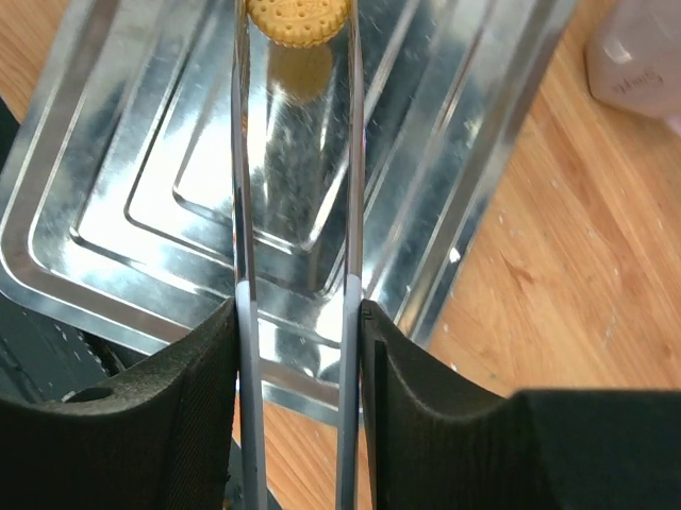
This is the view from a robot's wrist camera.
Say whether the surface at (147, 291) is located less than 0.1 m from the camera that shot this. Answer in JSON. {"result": false}
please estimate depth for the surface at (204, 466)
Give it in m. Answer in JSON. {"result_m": 0.088}
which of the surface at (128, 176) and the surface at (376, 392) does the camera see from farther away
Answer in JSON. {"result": "surface at (128, 176)"}
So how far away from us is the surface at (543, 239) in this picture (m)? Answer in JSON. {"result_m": 0.287}
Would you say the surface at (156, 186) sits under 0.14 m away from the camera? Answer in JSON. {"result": false}
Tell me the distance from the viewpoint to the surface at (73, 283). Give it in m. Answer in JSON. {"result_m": 0.259}
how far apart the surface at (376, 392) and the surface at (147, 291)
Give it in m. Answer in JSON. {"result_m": 0.215}
